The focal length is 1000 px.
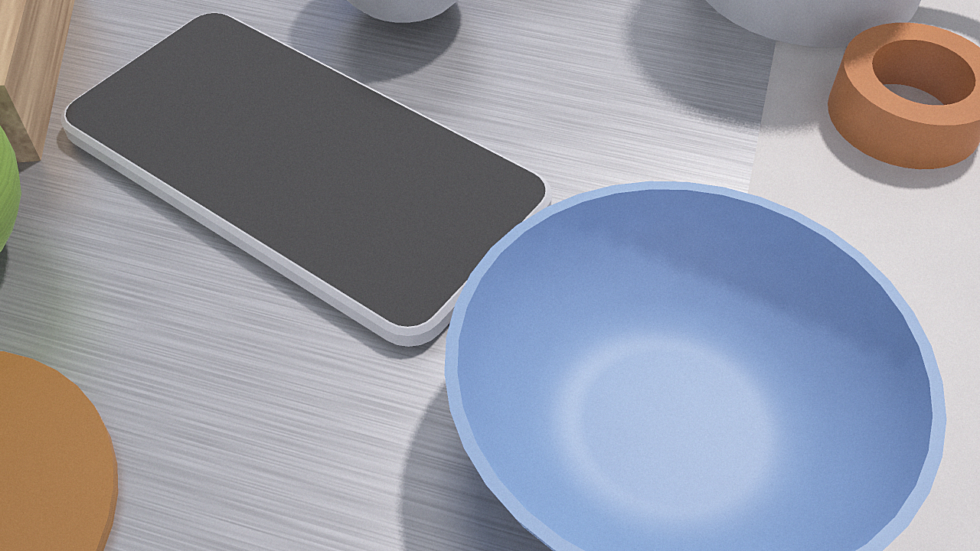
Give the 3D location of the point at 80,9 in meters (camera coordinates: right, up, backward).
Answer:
(-0.150, 0.097, -0.366)

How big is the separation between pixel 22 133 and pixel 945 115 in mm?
284

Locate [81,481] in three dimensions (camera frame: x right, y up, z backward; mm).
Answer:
(-100, -50, -244)

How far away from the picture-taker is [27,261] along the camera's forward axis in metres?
0.292

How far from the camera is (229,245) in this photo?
297mm

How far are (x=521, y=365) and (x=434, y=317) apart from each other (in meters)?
0.029

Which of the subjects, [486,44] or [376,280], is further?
[486,44]

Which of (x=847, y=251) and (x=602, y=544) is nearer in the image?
(x=602, y=544)

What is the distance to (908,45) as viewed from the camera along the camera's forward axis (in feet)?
1.086

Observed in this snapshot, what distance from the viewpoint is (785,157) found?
12.67 inches

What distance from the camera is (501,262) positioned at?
9.95 inches

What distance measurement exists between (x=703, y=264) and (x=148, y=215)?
0.166 m

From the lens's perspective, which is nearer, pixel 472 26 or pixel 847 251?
pixel 847 251

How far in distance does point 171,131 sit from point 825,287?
7.92 inches

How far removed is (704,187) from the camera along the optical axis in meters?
0.266

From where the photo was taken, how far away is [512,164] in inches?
12.07

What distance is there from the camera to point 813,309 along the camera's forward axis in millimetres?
261

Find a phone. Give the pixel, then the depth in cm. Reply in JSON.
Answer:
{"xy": [308, 171], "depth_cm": 30.4}
